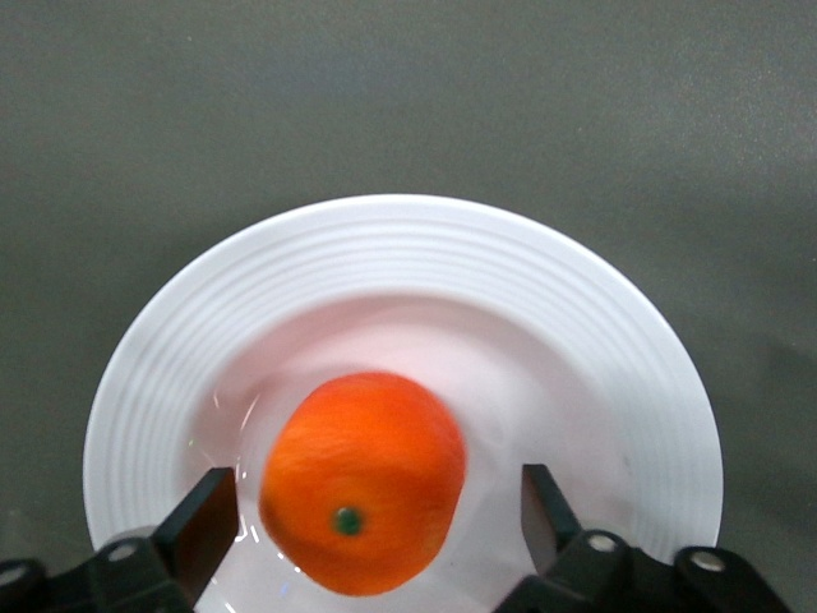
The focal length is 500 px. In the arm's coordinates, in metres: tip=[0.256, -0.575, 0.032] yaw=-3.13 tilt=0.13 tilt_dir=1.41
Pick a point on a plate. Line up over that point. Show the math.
Plate: at (557, 367)
Where the gripper would land: (381, 498)
Error right in the picture ≈ 0.059 m
Error up in the picture ≈ 0.040 m
Picture right, in the arm's axes = (cos(yaw), sin(yaw)) = (cos(-3.13), sin(-3.13)) = (-1.000, -0.012)
Picture up, in the arm's axes = (-sin(yaw), cos(yaw)) = (0.012, -1.000)
Move = error right · picture right + error up · picture up = 0.059 · (-1.000, -0.012) + 0.040 · (0.012, -1.000) = (-0.059, -0.041) m
Target = tip + move = (0.256, -0.575) + (-0.059, -0.041) = (0.197, -0.616) m
Distance to move = √((-0.059)² + (-0.041)²) = 0.072 m
Lined up already (within 0.02 m)? 0.072 ≥ 0.02, so no
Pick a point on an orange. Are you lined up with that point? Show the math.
Orange: at (364, 471)
Where the gripper would land: (381, 498)
Error right in the picture ≈ -0.002 m
Error up in the picture ≈ 0.024 m
Picture right, in the arm's axes = (cos(yaw), sin(yaw)) = (cos(-3.13), sin(-3.13)) = (-1.000, -0.012)
Picture up, in the arm's axes = (-sin(yaw), cos(yaw)) = (0.012, -1.000)
Move = error right · picture right + error up · picture up = -0.002 · (-1.000, -0.012) + 0.024 · (0.012, -1.000) = (0.002, -0.024) m
Target = tip + move = (0.256, -0.575) + (0.002, -0.024) = (0.258, -0.599) m
Distance to move = √(0.002² + (-0.024)²) = 0.024 m
Lined up (within 0.02 m)? 0.024 ≥ 0.02, so no
